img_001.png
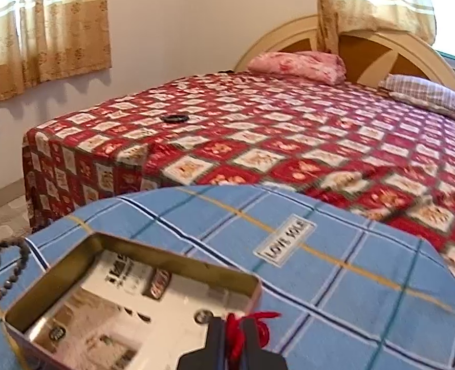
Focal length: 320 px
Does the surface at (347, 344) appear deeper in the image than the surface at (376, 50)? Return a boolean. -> false
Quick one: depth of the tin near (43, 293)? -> approx. 25.9 centimeters
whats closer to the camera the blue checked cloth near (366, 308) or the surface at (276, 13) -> the blue checked cloth near (366, 308)
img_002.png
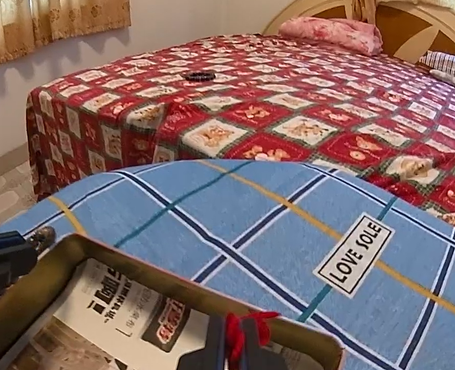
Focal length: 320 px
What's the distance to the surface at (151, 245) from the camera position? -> approx. 25.1 centimeters
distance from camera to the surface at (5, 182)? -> approx. 152.6 centimeters
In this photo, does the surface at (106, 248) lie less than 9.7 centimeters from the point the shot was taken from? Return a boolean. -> false
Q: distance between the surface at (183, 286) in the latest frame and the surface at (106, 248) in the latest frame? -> approx. 5.9 centimeters
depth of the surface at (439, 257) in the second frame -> approx. 23.2 centimeters
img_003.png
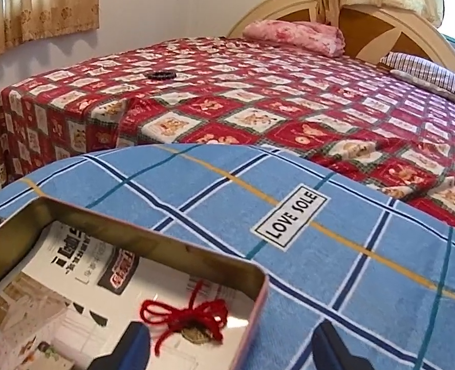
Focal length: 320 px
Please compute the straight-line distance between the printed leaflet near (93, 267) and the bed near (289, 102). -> approx. 51.3 centimeters
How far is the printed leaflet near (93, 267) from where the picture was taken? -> approx. 22.1 centimeters
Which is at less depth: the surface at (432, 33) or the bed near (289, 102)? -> the bed near (289, 102)
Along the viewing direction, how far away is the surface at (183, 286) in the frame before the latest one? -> approx. 17.6 centimeters
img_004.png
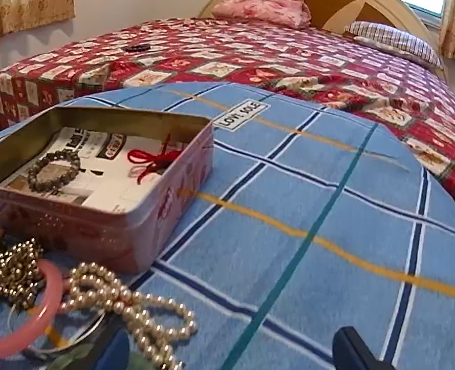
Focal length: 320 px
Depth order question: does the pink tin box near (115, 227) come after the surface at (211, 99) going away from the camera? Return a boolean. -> false
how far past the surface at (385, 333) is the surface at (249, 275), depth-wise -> approx. 3.7 centimeters
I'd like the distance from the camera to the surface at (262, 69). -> approx. 60.4 centimeters
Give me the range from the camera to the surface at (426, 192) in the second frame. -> approx. 34.0 centimeters
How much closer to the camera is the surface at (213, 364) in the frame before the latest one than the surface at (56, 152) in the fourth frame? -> 13.8 centimeters
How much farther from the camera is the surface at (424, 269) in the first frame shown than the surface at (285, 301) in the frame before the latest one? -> 9.9 centimeters
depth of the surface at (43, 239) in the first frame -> approx. 36.8 centimeters
